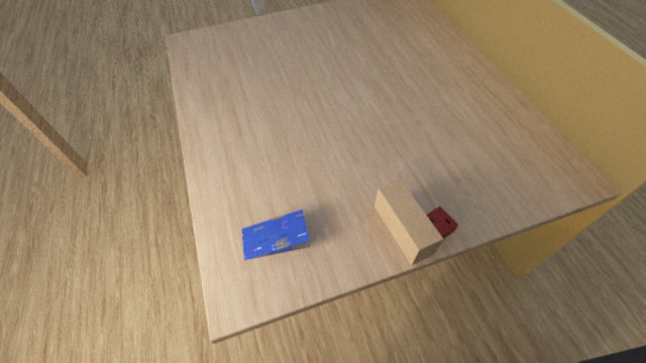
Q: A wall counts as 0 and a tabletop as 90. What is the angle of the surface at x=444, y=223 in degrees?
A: 88
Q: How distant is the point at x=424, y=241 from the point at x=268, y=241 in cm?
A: 35
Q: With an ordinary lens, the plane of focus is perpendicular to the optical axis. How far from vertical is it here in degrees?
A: 55
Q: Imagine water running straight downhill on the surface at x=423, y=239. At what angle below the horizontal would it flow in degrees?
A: 0
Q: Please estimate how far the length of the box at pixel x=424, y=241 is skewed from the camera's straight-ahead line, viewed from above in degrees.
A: 22
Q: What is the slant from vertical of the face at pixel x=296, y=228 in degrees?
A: 76
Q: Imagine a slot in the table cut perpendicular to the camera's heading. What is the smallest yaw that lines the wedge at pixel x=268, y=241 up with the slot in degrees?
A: 12
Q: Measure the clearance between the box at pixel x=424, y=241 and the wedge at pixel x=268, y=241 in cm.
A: 18
